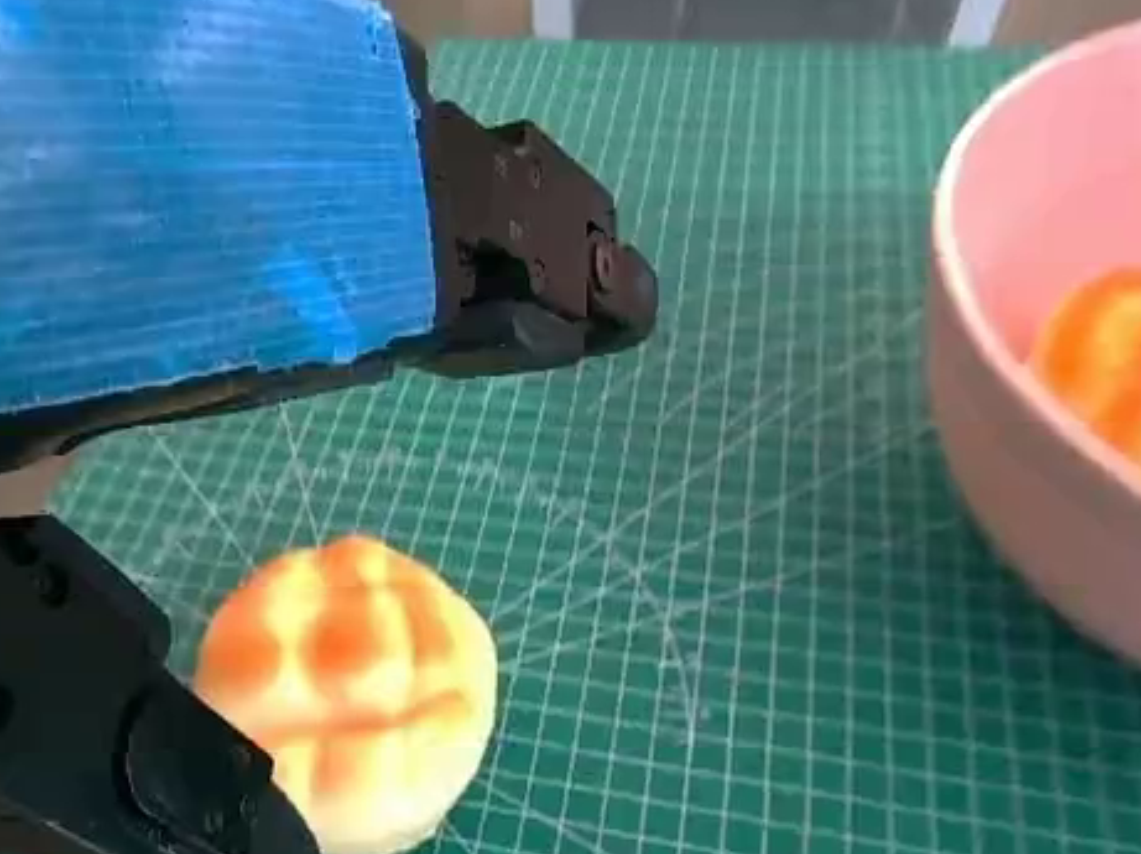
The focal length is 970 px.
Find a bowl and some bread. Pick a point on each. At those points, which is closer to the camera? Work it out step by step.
Bowl: at (1087, 169), depth ≈ 26.4 cm
Bread: at (345, 657), depth ≈ 21.8 cm
Compare the depths: 21.8 < 26.4
Closer to the camera: bread
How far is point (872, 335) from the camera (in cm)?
32.4
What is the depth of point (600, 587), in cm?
27.8
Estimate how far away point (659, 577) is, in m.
0.28
